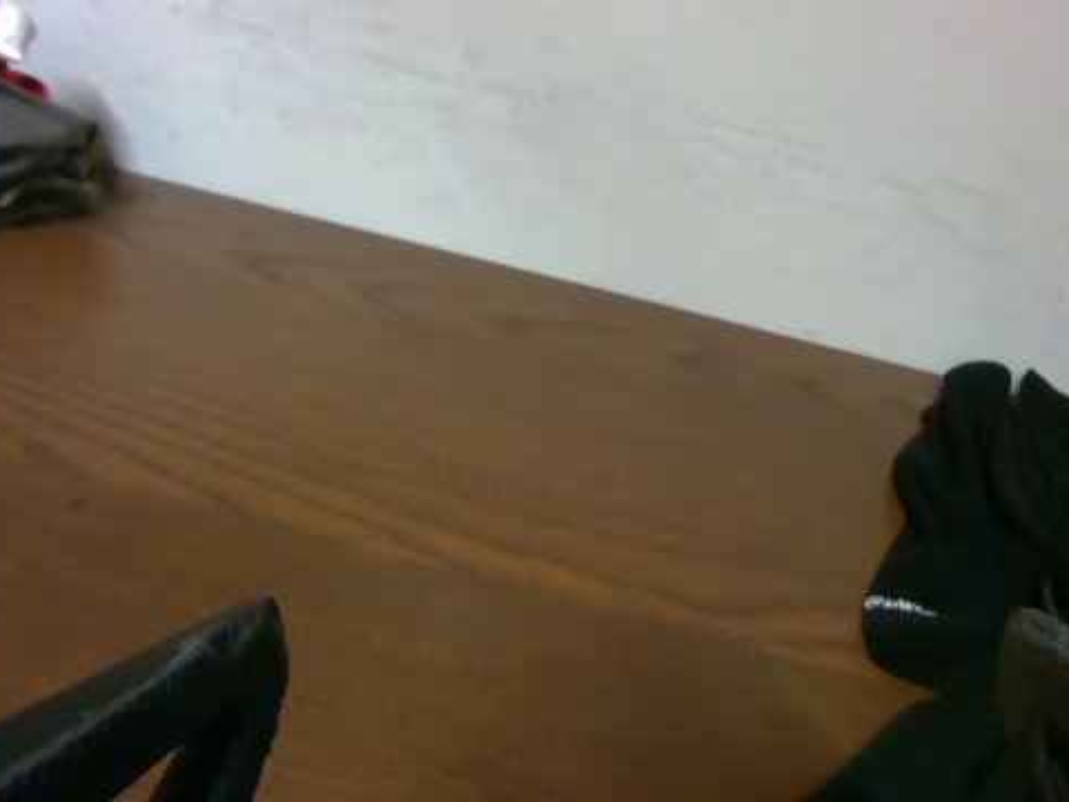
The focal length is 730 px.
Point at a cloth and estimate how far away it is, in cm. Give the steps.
Pixel: (12, 141)
Endpoints: (16, 87), (16, 223)
Apparent span = 223 − 87 = 136 px
Physical span ≈ 9.1 cm
Depth = focal length × physical span ÷ apparent span = 730 × 9.1 ÷ 136 = 48.8 cm
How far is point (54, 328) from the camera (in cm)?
41.4
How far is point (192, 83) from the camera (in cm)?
59.0
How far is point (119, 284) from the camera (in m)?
0.472
